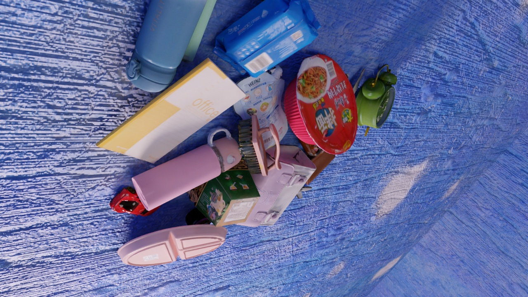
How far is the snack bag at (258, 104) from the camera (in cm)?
72.3
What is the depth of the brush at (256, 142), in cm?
72.2
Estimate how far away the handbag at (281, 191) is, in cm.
87.6
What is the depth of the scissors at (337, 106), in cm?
85.5
